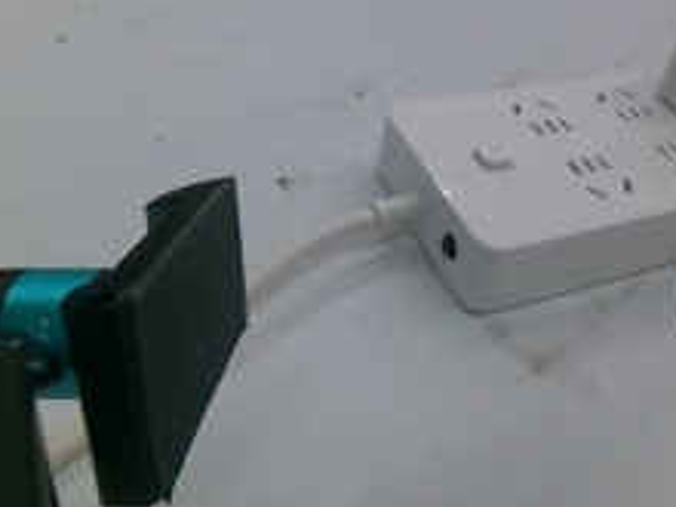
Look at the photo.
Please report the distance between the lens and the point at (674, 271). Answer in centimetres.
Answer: 23.7 centimetres
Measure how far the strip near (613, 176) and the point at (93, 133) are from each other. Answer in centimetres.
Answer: 20.4 centimetres
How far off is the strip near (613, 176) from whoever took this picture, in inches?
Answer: 9.0 inches
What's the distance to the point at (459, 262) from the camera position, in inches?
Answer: 8.4 inches
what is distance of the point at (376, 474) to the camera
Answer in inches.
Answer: 7.0 inches
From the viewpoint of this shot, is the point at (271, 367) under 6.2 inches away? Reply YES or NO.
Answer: NO
